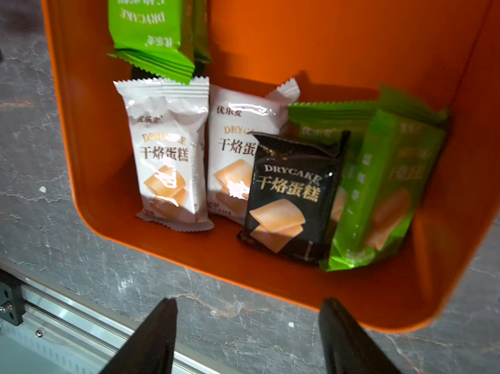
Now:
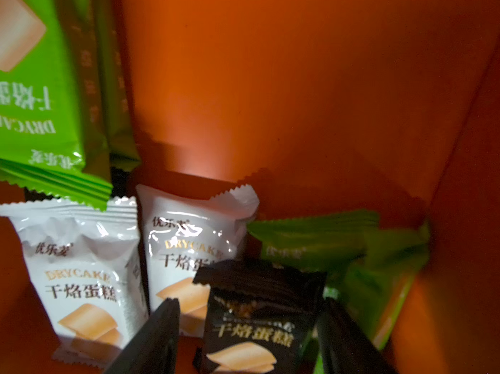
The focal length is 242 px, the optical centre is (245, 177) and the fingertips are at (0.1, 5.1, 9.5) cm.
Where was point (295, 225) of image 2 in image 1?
[328, 109]
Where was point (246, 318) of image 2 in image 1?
[283, 165]
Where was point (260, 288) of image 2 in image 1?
[296, 141]
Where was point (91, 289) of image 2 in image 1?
[171, 152]
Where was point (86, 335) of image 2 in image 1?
[162, 195]
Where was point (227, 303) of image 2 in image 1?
[269, 149]
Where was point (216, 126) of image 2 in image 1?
[270, 36]
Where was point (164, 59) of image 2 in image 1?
out of view
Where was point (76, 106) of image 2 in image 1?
[180, 0]
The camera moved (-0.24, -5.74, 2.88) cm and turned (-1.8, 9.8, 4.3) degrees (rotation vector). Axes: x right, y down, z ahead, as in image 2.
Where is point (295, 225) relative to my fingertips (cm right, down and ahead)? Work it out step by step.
Same point in image 1: (328, 109)
Lens distortion: small, but non-square pixels can throw off triangulation
Depth: about 9.9 cm
Right of the camera: about 2.1 cm
Down from the camera: about 1.8 cm
Offset = (right, down, depth) - fingertips = (2.1, 1.8, 9.9) - (0.1, 5.1, 9.5) = (2.0, -3.3, 0.4) cm
Is that point where the fingertips would close? no
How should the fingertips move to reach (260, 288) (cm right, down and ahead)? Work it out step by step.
Same point in image 1: (296, 141)
Lens distortion: small
Without the rotation = (296, 141) rotated by (1.8, -9.8, -4.3) degrees = (251, 132)
Disparity in y = 132 - 288 = -156 px
Pixels from centre = 132 - 177 = -45 px
Depth = (focal length * move down - pixels from centre * move ahead) / disparity = (242 * (-5.74) - (-45) * 2.88) / (-156) = (-1389.08 - (-129.6)) / (-156) = -1259.48 / (-156) = 8.1 cm
Right of the camera: about 0.5 cm
Down from the camera: about 3.5 cm
Offset = (right, down, depth) - fingertips = (0.5, 3.5, 8.1) - (0.1, 5.1, 9.5) = (0.4, -1.6, -1.4) cm
Is that point where the fingertips would close? no
